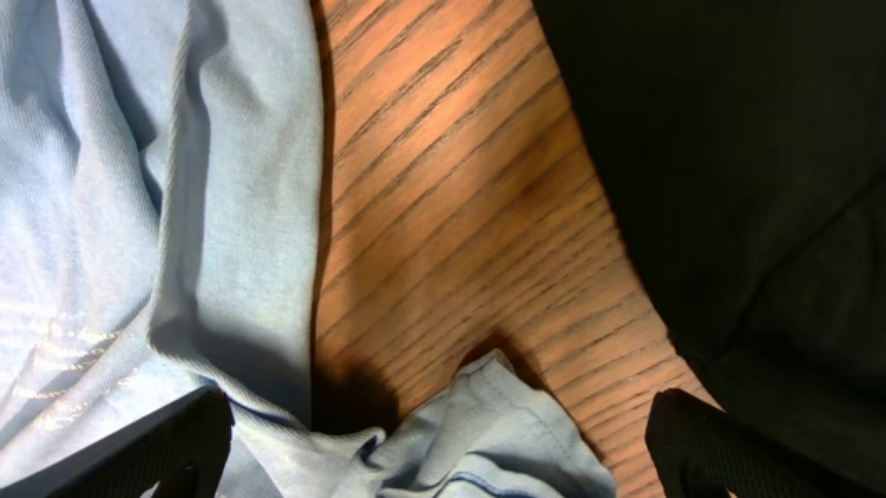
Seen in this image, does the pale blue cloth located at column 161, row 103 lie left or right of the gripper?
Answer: left
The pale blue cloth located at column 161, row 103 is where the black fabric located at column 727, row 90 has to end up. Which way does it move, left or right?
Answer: left
